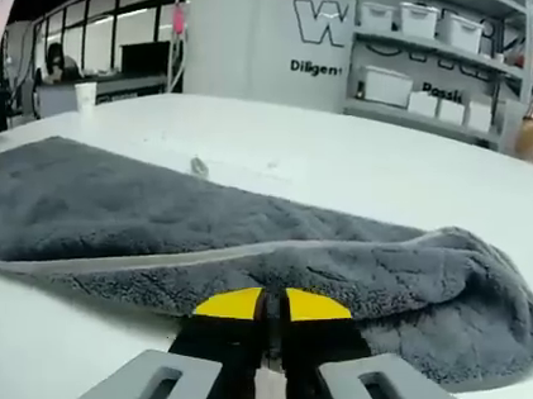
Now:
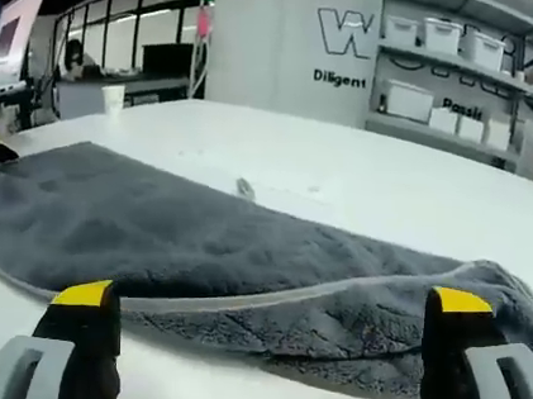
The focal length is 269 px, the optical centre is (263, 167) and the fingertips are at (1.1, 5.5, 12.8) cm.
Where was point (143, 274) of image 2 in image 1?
[75, 237]
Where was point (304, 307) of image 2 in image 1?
[223, 268]
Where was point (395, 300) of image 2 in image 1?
[333, 265]
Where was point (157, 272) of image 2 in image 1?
[87, 236]
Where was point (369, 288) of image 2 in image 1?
[302, 251]
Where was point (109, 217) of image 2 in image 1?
[62, 197]
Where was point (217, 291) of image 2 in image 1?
[139, 252]
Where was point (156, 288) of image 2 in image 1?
[86, 250]
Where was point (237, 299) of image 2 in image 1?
[154, 258]
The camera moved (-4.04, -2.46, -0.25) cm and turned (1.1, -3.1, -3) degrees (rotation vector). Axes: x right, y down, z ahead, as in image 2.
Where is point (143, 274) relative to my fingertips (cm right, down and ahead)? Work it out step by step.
Match in image 1: (75, 237)
Lens distortion: too large to triangulate
Estimated depth: about 14.6 cm
Right of the camera: about -7.5 cm
Down from the camera: about 6.6 cm
Offset = (right, down, depth) - fingertips = (-7.5, 6.6, 14.6) - (1.1, 5.5, 12.8) = (-8.6, 1.1, 1.8) cm
Between the fingers? no
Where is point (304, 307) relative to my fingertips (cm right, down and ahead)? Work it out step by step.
Match in image 1: (223, 268)
Lens distortion: too large to triangulate
Estimated depth: about 13.9 cm
Right of the camera: about 2.4 cm
Down from the camera: about 8.0 cm
Offset = (right, down, depth) - fingertips = (2.4, 8.0, 13.9) - (1.1, 5.5, 12.8) = (1.3, 2.5, 1.1) cm
Between the fingers? no
